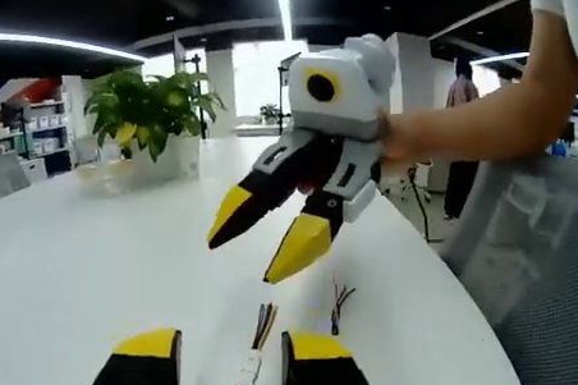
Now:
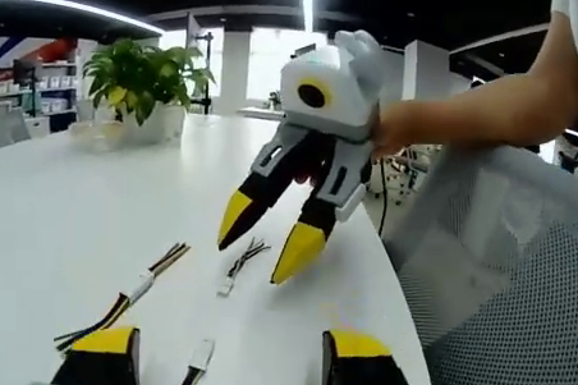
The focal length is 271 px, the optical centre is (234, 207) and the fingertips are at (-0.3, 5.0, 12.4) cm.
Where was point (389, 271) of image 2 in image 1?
[448, 275]
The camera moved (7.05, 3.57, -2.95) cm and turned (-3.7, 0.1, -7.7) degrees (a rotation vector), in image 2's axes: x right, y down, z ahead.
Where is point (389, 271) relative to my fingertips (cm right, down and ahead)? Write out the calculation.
Same point in image 1: (448, 275)
Lens distortion: too large to triangulate
Depth by eye ≈ 24.5 cm
Right of the camera ≈ 16.3 cm
Down from the camera ≈ 6.8 cm
From the fingertips = (right, down, depth) - fingertips = (16.3, 6.8, 24.5) - (-0.3, 5.0, 12.4) = (16.6, 1.8, 12.1) cm
Between the fingers? no
